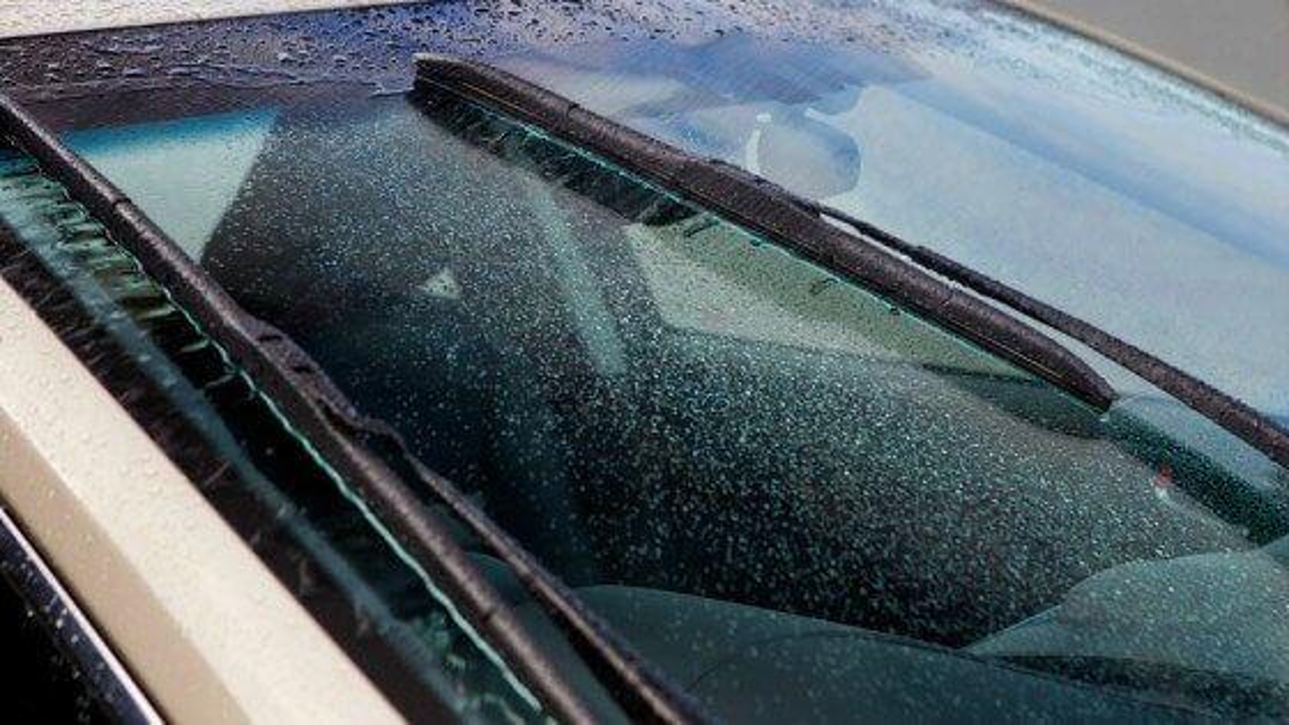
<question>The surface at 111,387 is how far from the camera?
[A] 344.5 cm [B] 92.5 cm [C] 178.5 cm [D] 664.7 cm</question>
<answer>[B] 92.5 cm</answer>
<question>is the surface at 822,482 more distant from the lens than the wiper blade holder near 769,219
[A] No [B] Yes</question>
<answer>[A] No</answer>
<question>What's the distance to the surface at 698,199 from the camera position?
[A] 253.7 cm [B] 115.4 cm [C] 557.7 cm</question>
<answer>[B] 115.4 cm</answer>
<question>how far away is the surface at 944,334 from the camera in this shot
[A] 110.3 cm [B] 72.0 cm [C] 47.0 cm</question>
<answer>[A] 110.3 cm</answer>
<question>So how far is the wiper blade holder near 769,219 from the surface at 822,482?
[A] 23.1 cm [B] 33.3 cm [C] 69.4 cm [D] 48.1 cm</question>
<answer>[A] 23.1 cm</answer>
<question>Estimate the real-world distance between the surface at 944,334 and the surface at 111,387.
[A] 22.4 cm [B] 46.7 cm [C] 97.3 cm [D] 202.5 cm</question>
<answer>[B] 46.7 cm</answer>
